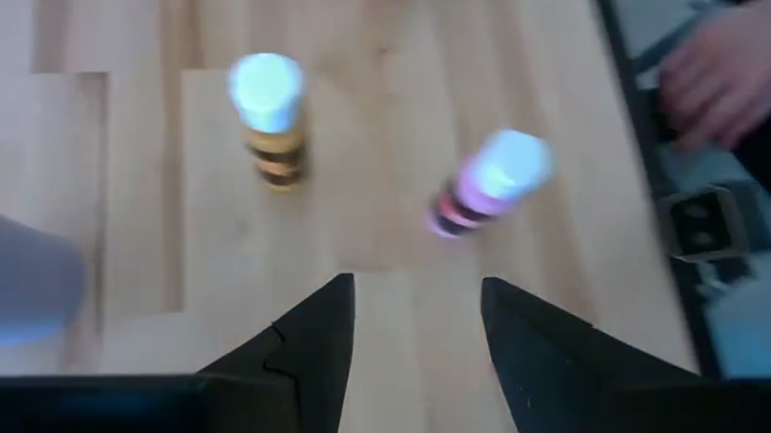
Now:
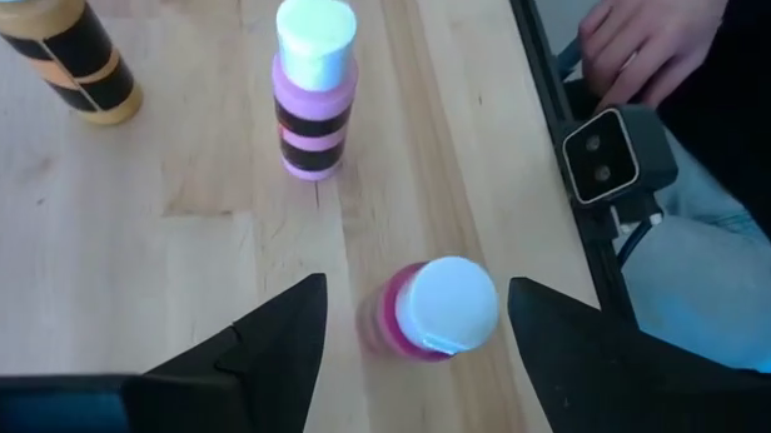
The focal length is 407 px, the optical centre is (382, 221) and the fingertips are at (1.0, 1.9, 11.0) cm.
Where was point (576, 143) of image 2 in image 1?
[677, 208]
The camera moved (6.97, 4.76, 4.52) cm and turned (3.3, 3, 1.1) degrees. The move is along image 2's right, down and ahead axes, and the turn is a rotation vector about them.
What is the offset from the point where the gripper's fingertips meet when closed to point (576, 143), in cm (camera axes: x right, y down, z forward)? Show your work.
In image 1: (677, 208)
Lens distortion: small
Without the rotation = (677, 208) rotated by (-3.3, -3, -1.1) degrees = (645, 226)
Shift in y = 226 - 143 = 83 px
Pixels from centre = 226 - 221 = 5 px
Depth = (focal length * move down - pixels from centre * move ahead) / shift = (407 * 4.76 - 5 * 4.52) / 83 = (1937.32 - 22.6) / 83 = 1914.72 / 83 = 23.1 cm
Right of the camera = (x - centre x) * depth / focal length = (576 - 382) * 23.1 / 407 = 11.0 cm
Down from the camera = (y - centre y) * depth / focal length = (143 - 221) * 23.1 / 407 = -4.4 cm
From the fingertips = (right, down, depth) - fingertips = (11.0, -4.4, 23.1) - (1.0, 1.9, 11.0) = (10.0, -6.3, 12.1) cm
Between the fingers? no
